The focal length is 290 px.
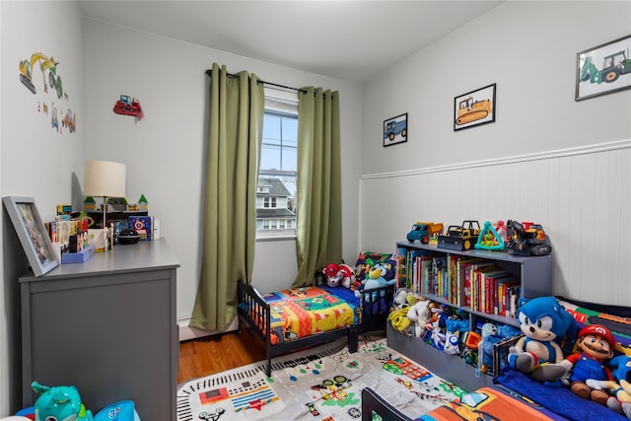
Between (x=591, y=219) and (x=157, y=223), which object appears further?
(x=157, y=223)

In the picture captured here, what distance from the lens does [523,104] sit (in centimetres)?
199

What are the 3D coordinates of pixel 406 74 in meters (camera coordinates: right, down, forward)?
(0.89, -1.33, 2.88)

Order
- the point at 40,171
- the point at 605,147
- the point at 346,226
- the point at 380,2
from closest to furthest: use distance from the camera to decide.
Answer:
the point at 40,171 < the point at 605,147 < the point at 380,2 < the point at 346,226

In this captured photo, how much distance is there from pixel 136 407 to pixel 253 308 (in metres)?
1.22

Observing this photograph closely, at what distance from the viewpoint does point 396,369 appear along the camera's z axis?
6.95ft

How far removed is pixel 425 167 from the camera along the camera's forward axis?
270 cm

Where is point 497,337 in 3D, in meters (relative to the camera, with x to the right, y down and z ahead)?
(1.05, 0.73, 1.69)

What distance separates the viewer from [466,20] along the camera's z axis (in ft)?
7.50

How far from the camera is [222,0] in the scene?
2.05m

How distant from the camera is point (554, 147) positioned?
1845 millimetres

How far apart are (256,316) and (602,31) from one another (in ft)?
9.26

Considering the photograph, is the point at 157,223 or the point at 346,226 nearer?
the point at 157,223

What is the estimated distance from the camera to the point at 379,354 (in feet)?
7.69

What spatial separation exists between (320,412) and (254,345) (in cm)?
100

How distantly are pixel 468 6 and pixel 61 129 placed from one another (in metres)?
2.76

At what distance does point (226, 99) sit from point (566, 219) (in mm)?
2690

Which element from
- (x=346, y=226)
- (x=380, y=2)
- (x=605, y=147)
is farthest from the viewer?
(x=346, y=226)

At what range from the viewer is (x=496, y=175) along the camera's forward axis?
2143 millimetres

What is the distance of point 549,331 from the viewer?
55.8 inches

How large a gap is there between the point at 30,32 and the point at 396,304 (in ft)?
8.90

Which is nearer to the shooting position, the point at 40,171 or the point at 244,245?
the point at 40,171

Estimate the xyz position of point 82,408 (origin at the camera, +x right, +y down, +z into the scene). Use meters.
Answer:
(-0.76, 0.65, 0.97)
